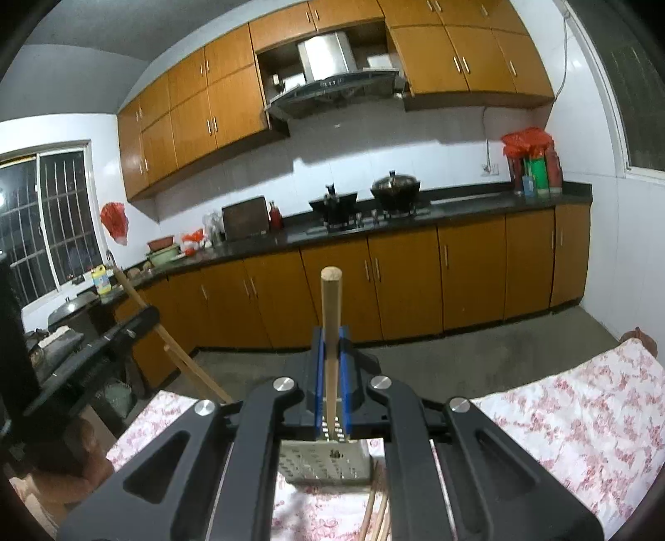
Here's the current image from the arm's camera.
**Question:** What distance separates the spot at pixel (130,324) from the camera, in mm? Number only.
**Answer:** 143

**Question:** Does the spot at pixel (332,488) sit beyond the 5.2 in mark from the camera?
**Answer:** Yes.

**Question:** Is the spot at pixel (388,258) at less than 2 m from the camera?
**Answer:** Yes.

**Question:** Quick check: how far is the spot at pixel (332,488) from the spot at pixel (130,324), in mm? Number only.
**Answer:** 335

